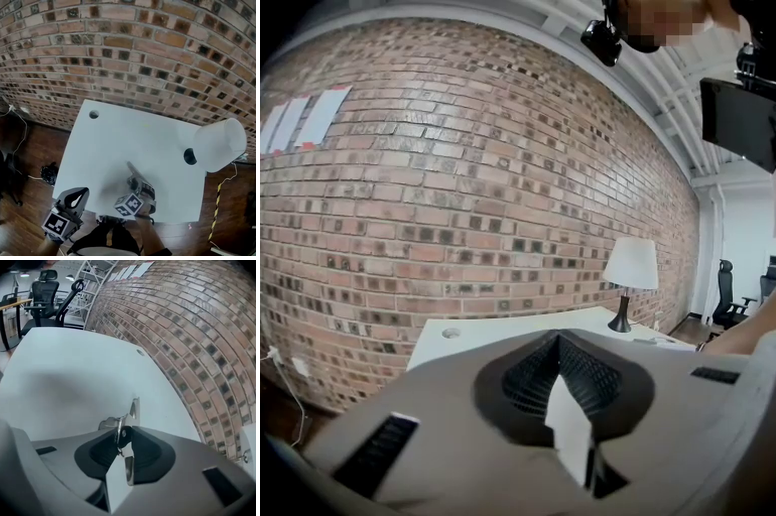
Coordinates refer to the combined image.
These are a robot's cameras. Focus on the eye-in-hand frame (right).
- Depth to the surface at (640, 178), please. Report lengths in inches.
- It's about 30.6 in away.
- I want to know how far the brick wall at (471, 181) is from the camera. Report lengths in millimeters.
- About 501 mm from the camera.
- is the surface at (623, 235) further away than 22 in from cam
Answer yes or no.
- yes
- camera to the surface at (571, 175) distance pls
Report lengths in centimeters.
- I'd estimate 61.2 cm.
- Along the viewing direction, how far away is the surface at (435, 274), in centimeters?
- It's 49.9 cm away.
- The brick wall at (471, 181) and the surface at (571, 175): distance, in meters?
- Best guess: 0.436 m.
